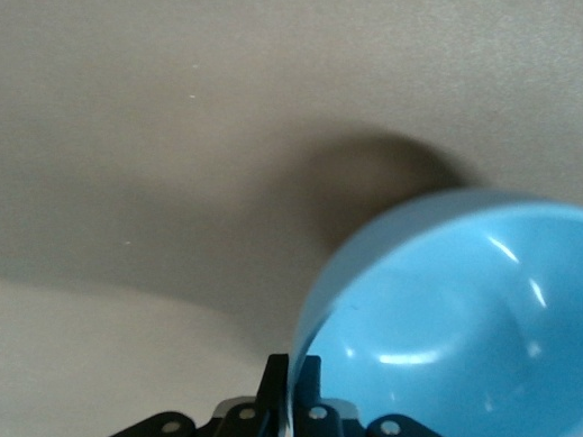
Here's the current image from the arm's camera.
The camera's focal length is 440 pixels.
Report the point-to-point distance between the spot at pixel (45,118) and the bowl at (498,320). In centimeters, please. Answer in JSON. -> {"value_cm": 19.5}
